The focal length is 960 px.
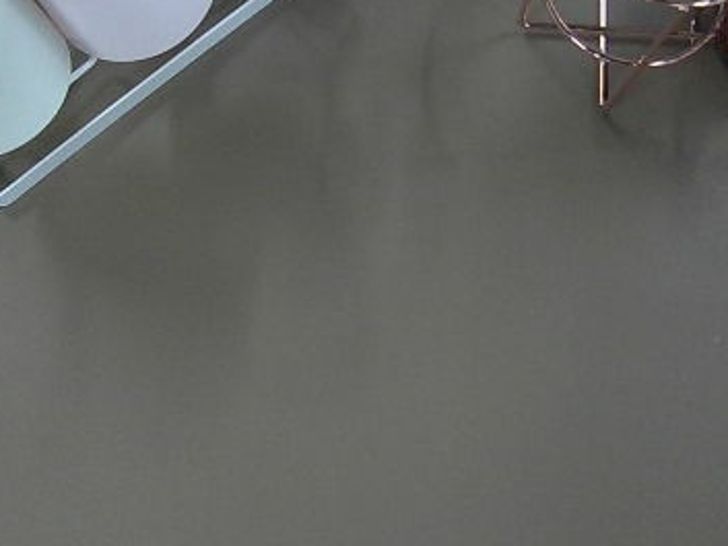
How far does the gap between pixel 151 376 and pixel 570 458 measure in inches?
7.77

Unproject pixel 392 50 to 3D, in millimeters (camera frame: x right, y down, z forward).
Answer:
(15, -113, 483)

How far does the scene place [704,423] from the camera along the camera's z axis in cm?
44.8

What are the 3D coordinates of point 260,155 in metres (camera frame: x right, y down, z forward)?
(-0.051, -0.058, 0.472)

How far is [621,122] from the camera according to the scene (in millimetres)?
477

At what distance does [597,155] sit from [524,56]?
0.062 meters

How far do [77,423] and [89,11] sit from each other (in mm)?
192

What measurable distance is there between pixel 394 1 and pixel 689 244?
19.0cm

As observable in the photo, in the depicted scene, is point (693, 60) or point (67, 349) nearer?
point (67, 349)

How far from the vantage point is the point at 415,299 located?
45.9 centimetres

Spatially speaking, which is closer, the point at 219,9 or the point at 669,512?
the point at 669,512

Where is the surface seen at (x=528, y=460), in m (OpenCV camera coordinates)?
(0.076, 0.086, 0.444)

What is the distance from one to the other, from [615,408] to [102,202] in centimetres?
26.4

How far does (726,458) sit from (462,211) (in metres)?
0.166

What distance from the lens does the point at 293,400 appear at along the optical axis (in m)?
0.449

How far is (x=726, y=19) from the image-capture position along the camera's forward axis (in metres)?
0.450

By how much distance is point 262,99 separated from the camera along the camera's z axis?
47.7 centimetres

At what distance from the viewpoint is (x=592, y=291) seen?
460mm

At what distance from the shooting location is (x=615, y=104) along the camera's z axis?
0.478 meters

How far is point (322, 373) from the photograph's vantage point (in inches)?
17.76

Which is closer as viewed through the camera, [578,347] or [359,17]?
[578,347]
